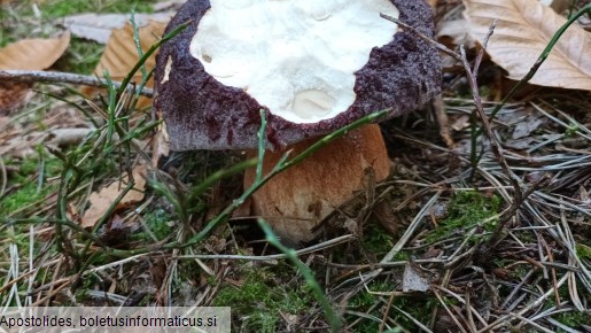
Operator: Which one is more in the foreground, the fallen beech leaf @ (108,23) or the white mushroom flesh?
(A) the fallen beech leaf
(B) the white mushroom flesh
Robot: (B) the white mushroom flesh
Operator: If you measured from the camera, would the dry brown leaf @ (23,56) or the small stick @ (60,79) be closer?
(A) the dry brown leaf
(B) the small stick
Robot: (B) the small stick
